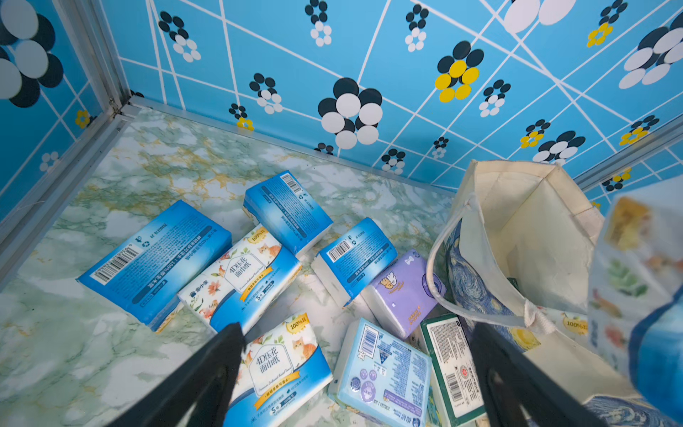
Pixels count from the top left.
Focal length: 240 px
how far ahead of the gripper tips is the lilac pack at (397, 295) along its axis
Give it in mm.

About 241mm.

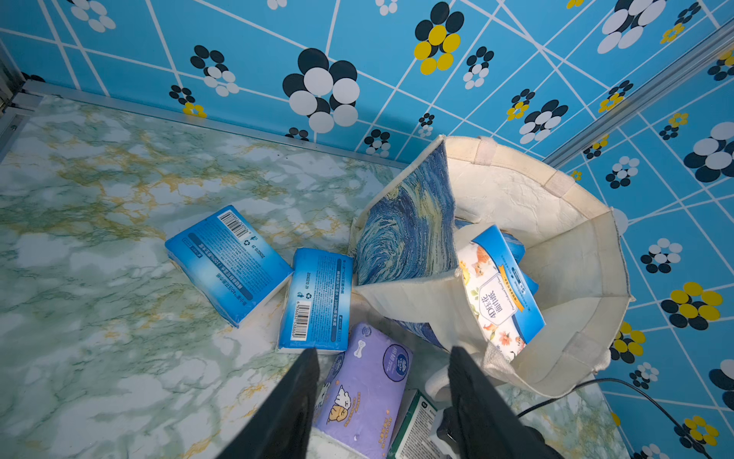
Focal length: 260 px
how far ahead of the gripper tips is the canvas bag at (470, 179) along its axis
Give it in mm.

About 294mm.

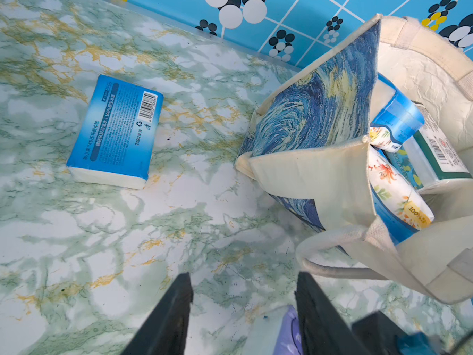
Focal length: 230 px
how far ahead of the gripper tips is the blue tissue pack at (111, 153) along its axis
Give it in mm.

About 207mm.

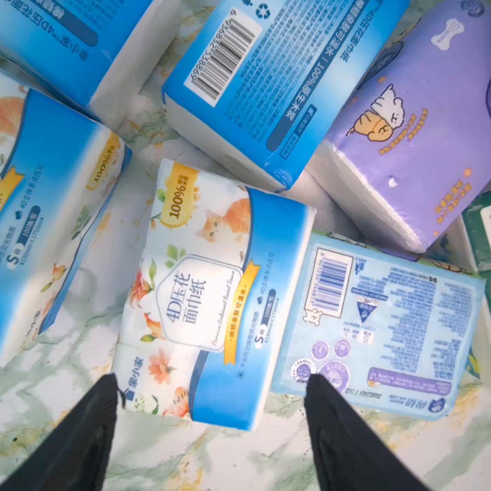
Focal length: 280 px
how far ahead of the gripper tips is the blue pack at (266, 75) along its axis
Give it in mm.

About 109mm.

